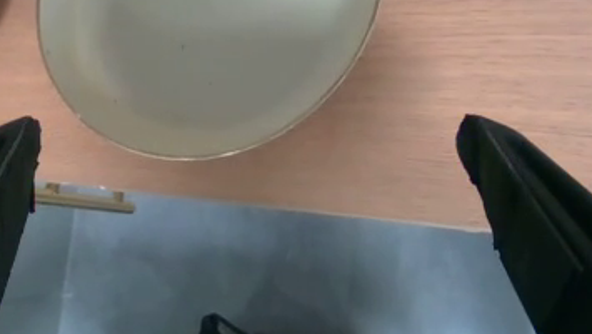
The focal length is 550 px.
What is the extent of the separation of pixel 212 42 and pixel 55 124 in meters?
0.085

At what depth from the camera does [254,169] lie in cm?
23.0

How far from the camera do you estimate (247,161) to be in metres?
0.232

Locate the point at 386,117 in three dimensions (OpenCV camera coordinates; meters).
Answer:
(0.035, -0.020, 0.227)

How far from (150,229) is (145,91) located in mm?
845

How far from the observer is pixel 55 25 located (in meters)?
0.236

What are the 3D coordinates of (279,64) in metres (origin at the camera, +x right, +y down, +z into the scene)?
(-0.007, -0.045, 0.236)

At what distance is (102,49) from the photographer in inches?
9.84

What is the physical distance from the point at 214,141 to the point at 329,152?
0.047 m

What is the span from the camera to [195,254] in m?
1.026

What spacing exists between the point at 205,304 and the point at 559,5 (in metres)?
0.892

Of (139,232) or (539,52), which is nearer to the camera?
(539,52)

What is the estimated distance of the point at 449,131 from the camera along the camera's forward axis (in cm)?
22.3

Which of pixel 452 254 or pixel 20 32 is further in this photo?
pixel 452 254

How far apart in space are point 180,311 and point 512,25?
910 millimetres

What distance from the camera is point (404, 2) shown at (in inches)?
9.24

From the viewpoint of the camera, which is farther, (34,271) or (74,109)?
(34,271)

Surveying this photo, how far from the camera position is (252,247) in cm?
101.2

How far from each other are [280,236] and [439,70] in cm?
80.0

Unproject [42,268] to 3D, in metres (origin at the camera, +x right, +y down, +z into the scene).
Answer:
(-0.466, 0.188, 0.960)

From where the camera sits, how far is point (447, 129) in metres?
0.223
